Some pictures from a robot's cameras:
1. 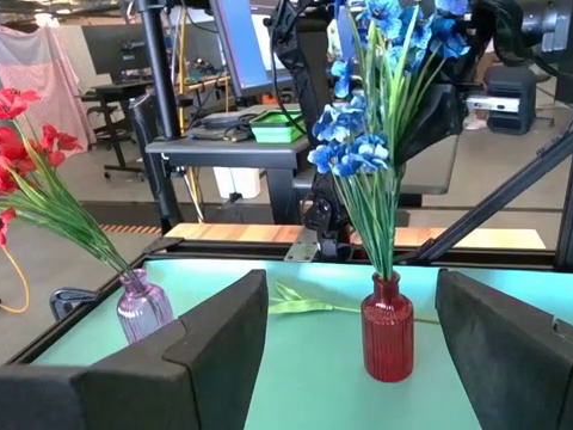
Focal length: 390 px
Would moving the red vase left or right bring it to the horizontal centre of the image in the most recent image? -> left
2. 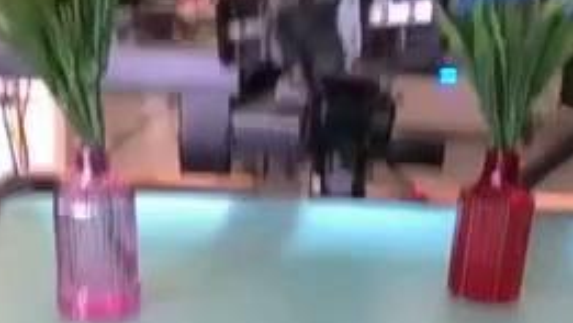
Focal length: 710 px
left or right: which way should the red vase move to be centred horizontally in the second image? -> left
